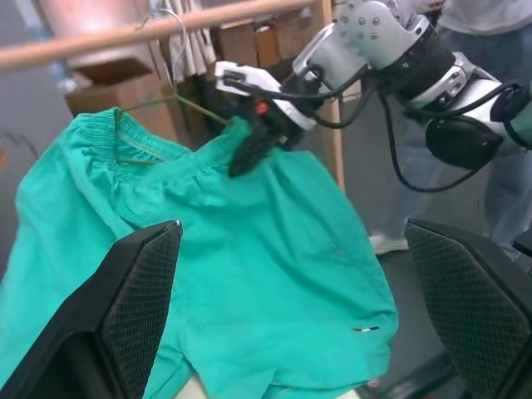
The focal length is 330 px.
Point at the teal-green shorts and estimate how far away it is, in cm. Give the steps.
Pixel: (279, 282)
Edges: (193, 372), (212, 140)
Size in pixels = sqrt((212 - 193)^2 + (372 - 140)^2) = 233 px
True size: about 23.0 cm
Depth = focal length * true size / size in pixels = 330 * 23.0 / 233 = 32.6 cm
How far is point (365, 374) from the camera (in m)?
0.275
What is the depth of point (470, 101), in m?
0.307
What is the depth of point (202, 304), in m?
0.334
